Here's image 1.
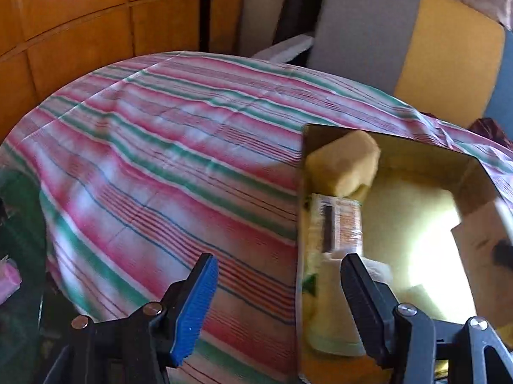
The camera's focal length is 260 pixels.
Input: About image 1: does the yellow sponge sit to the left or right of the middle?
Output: right
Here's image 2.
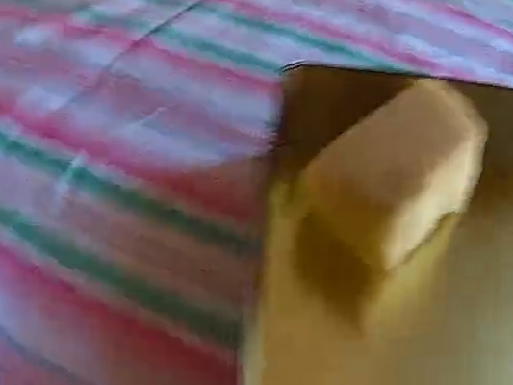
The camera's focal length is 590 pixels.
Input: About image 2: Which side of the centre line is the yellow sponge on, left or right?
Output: right
